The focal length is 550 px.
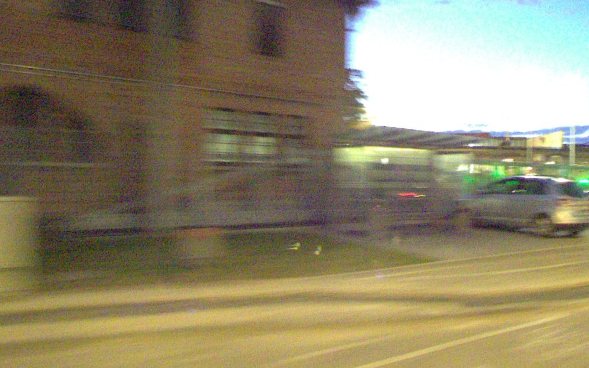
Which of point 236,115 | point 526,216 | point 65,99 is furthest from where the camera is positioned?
point 236,115

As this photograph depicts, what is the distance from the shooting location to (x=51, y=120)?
1289 centimetres

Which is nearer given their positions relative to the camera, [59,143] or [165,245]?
[165,245]

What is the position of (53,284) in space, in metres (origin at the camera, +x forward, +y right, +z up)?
(7.91, -3.18, -1.29)

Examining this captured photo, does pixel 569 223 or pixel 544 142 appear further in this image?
pixel 544 142

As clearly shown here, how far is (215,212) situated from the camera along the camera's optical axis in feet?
44.9

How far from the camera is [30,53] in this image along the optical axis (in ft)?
40.9

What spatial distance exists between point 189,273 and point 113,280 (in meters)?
1.00

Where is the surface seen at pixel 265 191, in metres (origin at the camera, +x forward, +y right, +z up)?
(15.76, -0.76, -0.21)

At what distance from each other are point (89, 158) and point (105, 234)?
2.44 metres

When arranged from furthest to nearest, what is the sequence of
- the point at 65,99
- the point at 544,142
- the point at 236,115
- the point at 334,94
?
the point at 544,142, the point at 334,94, the point at 236,115, the point at 65,99

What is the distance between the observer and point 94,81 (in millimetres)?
13197

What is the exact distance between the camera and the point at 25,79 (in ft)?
40.9

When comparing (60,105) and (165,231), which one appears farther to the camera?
(60,105)

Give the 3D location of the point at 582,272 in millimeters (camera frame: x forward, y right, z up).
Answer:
(8838, 4922, -1461)

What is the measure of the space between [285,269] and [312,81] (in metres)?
8.76

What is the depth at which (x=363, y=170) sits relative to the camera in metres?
16.2

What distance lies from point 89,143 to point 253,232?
4.24 m

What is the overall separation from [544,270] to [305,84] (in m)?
9.37

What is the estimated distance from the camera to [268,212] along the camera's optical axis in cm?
1448

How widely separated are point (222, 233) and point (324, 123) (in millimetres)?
5456

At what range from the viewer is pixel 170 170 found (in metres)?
14.2

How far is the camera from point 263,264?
29.6 feet
